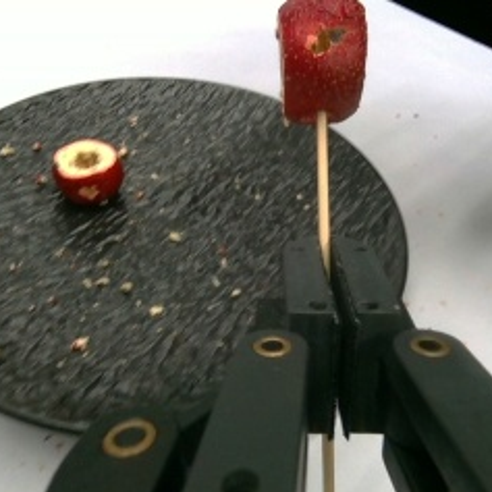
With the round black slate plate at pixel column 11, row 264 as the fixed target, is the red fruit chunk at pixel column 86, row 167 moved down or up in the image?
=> Down.
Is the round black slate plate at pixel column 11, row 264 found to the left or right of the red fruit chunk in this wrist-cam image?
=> Left.
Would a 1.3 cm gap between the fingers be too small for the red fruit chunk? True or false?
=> True.
